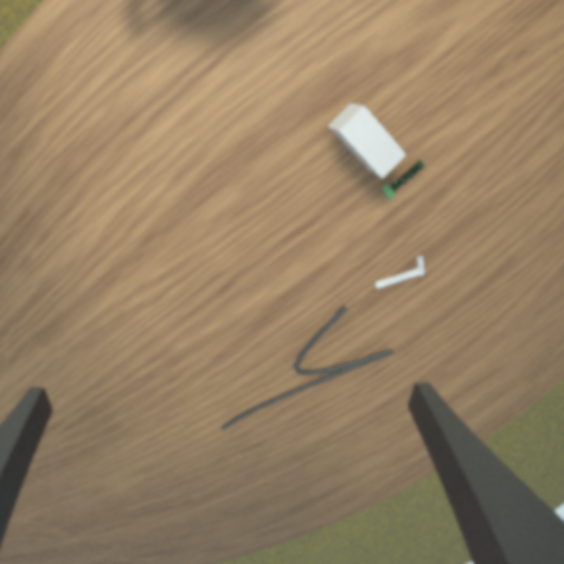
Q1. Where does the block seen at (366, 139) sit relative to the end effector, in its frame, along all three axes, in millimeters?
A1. right by 102, up by 40, forward by 203

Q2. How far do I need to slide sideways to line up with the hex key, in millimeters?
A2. right by 164

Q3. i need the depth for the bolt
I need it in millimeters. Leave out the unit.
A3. 306

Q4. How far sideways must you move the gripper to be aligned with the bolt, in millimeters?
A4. right by 146

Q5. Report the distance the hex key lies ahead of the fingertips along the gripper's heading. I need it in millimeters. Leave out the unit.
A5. 229

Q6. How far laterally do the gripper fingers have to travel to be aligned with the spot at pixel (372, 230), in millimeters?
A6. right by 127

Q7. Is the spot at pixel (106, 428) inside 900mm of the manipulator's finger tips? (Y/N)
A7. Y.

